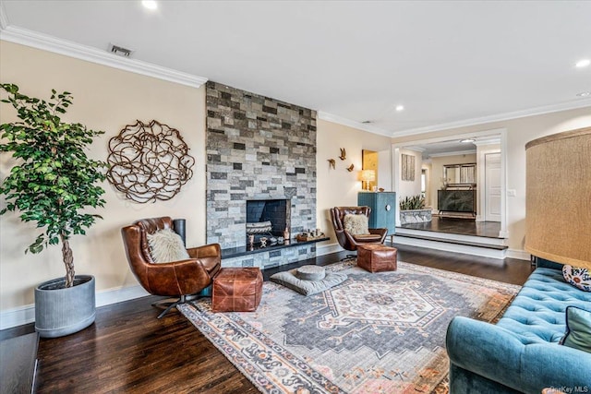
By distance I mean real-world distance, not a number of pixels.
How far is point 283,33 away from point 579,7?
8.06ft

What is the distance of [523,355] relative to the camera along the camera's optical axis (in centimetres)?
114

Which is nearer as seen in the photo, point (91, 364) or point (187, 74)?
point (91, 364)

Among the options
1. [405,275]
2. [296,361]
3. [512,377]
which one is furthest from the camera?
[405,275]

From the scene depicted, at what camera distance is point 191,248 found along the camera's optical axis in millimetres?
3420

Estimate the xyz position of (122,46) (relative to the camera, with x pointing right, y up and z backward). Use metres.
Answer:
(-1.83, 1.59, -2.91)

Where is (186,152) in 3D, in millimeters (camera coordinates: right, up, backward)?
(-1466, 594, -3680)

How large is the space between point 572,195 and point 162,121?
3827mm

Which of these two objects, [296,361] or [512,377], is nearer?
[512,377]

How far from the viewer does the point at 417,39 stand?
8.95ft

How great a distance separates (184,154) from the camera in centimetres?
366

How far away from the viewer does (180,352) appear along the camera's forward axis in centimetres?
217

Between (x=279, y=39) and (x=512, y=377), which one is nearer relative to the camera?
(x=512, y=377)

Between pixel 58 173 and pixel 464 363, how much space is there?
10.6ft

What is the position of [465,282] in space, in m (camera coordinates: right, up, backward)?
(2.30, -1.16, -3.72)

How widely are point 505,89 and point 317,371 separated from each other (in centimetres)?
457

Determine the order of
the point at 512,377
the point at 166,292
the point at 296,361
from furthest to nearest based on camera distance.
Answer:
the point at 166,292 > the point at 296,361 > the point at 512,377

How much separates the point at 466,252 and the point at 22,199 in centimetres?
667

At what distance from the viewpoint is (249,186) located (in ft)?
14.2

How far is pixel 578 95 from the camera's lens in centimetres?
424

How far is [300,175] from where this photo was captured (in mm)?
5027

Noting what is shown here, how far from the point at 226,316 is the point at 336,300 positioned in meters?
1.21

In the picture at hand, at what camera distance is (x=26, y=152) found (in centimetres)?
223
